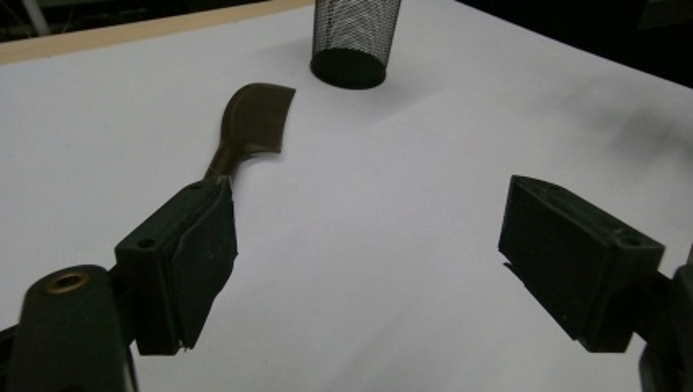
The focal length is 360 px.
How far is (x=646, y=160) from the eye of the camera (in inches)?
13.42

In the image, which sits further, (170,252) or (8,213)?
(8,213)

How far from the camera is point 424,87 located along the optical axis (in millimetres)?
384

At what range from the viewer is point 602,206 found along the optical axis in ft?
0.932

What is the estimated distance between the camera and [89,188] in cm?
22.8

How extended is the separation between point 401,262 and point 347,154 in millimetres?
106

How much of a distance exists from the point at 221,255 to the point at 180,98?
268mm

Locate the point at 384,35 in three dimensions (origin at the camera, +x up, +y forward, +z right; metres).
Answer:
(0.151, 0.331, 0.036)

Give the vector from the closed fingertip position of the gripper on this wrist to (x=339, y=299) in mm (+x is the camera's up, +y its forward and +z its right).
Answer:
(-55, 85, -14)

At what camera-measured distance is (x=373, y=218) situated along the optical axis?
24.3 cm

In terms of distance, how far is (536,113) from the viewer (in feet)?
1.235

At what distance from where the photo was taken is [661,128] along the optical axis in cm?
39.3

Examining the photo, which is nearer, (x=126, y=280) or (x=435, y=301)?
(x=126, y=280)

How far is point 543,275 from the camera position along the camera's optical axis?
8.2 cm

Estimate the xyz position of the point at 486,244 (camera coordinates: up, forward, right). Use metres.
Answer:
(-0.032, 0.239, 0.094)

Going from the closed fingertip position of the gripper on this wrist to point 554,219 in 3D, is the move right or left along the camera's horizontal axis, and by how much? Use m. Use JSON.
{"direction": "right", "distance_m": 0.036}

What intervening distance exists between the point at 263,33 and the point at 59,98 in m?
0.227

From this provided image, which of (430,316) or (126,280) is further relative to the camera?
(430,316)

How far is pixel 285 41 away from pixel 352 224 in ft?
0.928

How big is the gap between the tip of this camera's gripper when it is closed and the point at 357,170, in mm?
165

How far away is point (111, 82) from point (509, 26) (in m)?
0.561

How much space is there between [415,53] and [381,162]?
0.748ft

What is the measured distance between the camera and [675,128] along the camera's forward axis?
39.7 centimetres

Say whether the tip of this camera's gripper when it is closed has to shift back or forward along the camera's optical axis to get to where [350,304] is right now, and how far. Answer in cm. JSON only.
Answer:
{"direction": "forward", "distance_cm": 8.4}

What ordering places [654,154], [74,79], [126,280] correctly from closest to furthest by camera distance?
1. [126,280]
2. [74,79]
3. [654,154]

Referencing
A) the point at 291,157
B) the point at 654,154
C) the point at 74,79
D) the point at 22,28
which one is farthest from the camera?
the point at 22,28

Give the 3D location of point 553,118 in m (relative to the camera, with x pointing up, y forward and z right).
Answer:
(0.083, 0.376, 0.220)
